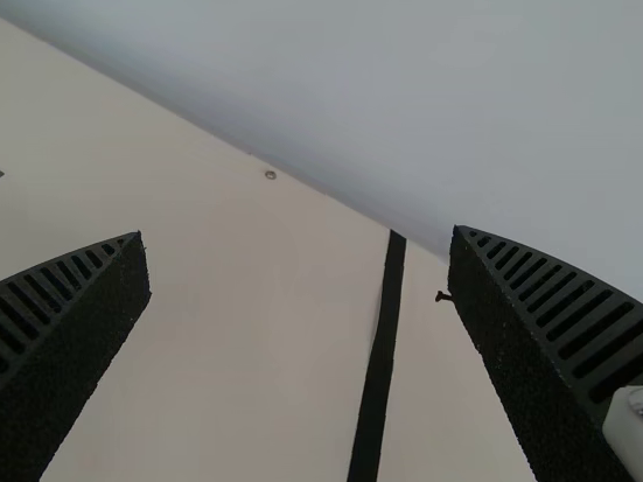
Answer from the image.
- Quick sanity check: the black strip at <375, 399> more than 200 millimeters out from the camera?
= yes
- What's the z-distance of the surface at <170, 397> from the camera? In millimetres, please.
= 324
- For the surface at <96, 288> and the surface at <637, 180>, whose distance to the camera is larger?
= surface at <637, 180>
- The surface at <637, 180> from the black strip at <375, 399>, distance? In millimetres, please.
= 402
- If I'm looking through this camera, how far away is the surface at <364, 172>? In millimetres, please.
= 592
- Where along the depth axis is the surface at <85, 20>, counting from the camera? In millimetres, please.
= 550
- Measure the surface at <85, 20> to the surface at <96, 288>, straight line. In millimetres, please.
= 578
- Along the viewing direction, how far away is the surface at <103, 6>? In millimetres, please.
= 537
